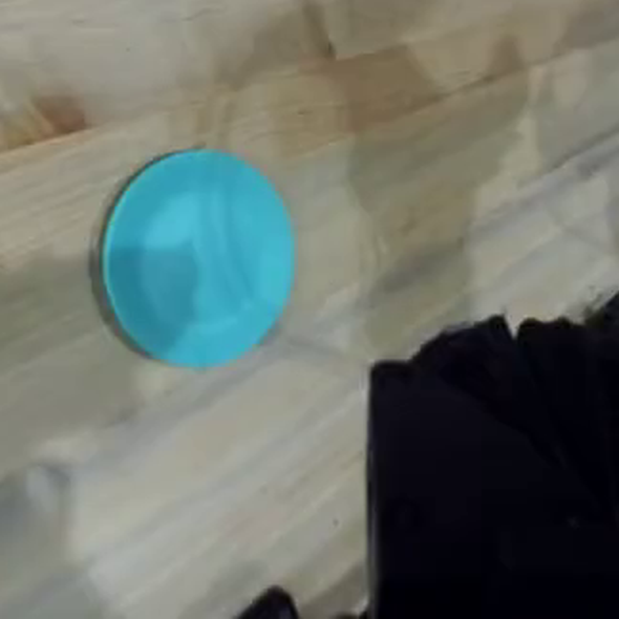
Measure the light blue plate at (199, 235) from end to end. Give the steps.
Real size ~ 11.4 cm
Edge pixels: (196, 151), (196, 365)
Apparent size = 365 - 151 = 214 px
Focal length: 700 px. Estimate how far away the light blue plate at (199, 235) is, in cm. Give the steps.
Depth = focal length * real size / apparent size = 700 * 11.4 / 214 = 37.3 cm
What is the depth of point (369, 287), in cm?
46.8
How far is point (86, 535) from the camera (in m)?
0.346
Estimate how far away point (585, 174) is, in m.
0.642
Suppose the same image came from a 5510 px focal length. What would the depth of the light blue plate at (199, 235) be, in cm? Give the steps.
Depth = focal length * real size / apparent size = 5510 * 11.4 / 214 = 293.5 cm
